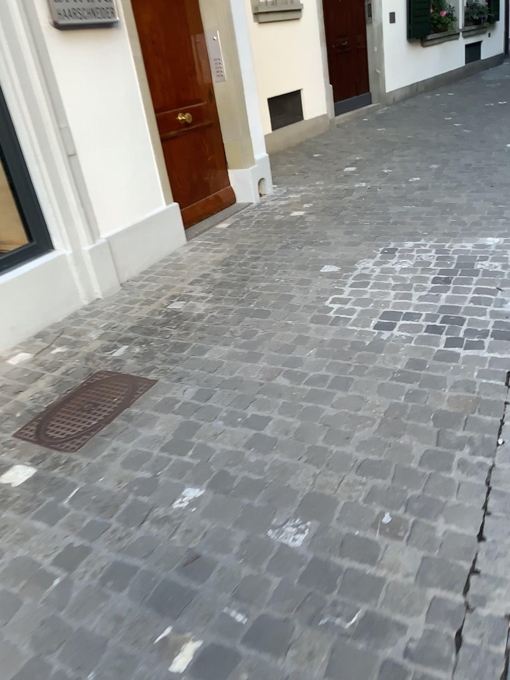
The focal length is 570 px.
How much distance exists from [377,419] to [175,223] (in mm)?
2560

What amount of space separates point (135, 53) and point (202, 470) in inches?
114

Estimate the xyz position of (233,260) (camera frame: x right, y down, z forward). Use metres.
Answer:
(-0.13, -0.48, 3.75)

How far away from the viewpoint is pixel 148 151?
12.7 ft

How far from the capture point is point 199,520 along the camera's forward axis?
1730 mm

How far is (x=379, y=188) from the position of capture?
477 centimetres

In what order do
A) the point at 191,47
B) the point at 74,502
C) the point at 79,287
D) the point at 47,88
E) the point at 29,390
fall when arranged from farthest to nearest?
1. the point at 191,47
2. the point at 79,287
3. the point at 47,88
4. the point at 29,390
5. the point at 74,502

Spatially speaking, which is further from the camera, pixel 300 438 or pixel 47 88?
pixel 47 88

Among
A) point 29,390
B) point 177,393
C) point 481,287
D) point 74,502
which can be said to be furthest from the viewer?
point 481,287

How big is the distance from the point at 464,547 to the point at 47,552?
3.93 ft

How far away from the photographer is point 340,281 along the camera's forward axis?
319 centimetres

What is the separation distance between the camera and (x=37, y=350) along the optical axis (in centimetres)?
294

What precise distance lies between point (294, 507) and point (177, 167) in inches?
131

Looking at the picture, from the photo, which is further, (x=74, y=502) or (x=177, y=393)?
(x=177, y=393)

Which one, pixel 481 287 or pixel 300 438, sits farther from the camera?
pixel 481 287

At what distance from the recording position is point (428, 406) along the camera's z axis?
207cm

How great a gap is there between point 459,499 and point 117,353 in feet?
5.75

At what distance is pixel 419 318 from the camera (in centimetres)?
266

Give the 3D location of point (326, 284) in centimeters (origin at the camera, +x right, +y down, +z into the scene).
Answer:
(41, -27, 318)

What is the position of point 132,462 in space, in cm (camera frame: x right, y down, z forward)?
(-43, 46, 203)

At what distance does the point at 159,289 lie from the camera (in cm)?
348

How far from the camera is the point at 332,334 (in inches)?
104

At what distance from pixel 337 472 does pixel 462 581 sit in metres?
0.51
